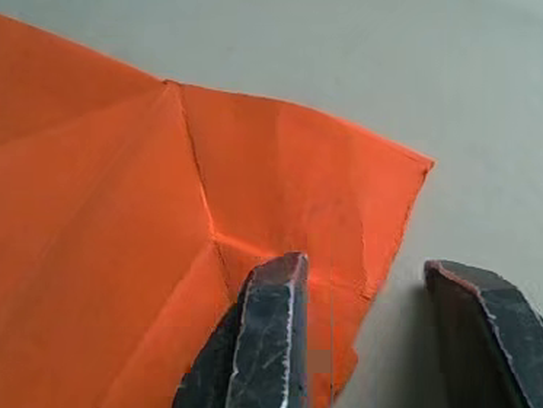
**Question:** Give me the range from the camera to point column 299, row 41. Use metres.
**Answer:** About 0.150 metres

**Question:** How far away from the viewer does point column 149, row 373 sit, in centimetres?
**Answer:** About 10.2 centimetres

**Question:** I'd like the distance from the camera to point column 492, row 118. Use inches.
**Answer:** About 4.9 inches

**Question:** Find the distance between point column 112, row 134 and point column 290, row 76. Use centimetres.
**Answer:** About 4.5 centimetres

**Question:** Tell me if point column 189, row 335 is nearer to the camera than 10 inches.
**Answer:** Yes

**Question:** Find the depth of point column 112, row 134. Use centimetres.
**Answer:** About 13.8 centimetres

